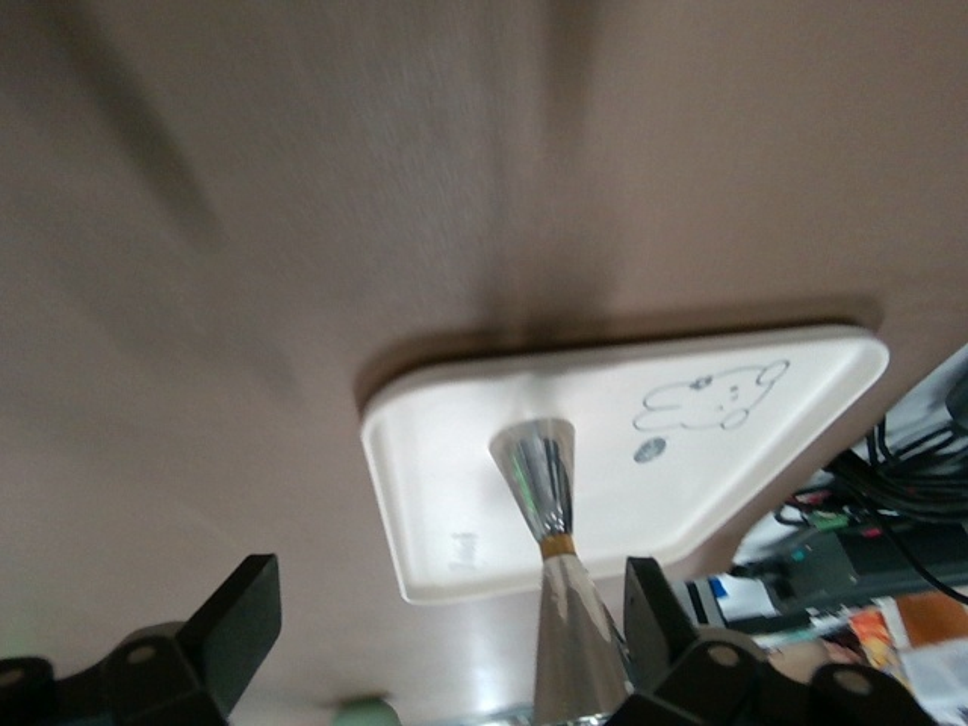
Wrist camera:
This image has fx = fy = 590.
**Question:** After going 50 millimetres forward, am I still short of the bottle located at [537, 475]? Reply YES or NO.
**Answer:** YES

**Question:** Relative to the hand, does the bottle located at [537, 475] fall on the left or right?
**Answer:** right

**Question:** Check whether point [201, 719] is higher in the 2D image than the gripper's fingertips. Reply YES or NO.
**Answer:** NO

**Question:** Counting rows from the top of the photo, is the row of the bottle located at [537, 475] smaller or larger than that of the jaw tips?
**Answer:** smaller

